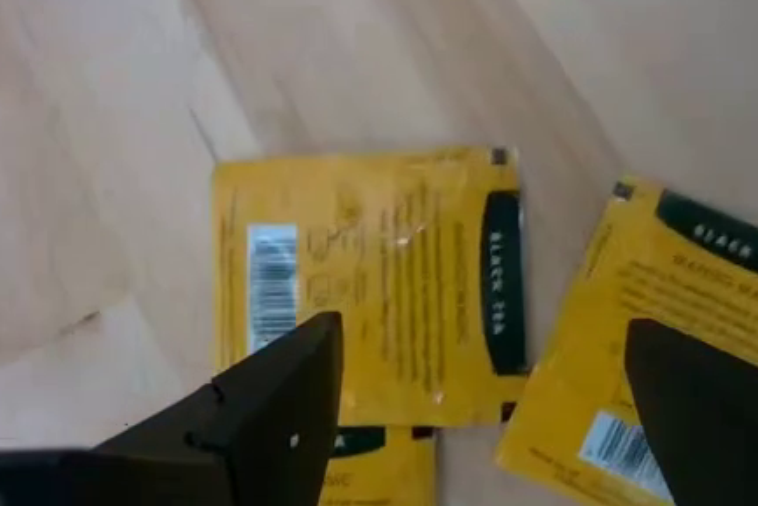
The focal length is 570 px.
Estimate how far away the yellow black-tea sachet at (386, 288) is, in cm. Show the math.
Physical size ≈ 7.5 cm
Edges: (216, 292), (522, 285)
Size in pixels = √((522 − 216)² + (292 − 285)²) = 306 px
Distance = focal length × physical size / size in pixels = 570 × 7.5 / 306 = 14.0 cm
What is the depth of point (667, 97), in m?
0.139
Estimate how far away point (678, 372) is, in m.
0.086
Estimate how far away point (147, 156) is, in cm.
14.6
